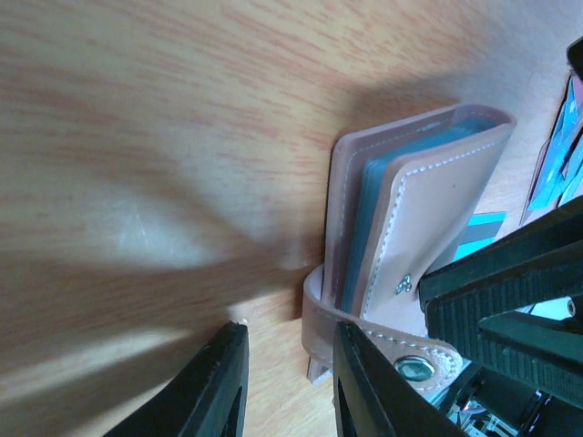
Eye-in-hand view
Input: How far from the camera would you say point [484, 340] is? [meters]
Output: 0.108 m
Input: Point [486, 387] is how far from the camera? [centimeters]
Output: 45.0 cm
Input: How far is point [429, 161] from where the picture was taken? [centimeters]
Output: 8.8 cm
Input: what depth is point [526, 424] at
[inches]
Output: 16.5 in
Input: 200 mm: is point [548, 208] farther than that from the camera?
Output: yes
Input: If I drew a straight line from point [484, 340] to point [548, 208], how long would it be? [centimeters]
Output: 29.9 cm
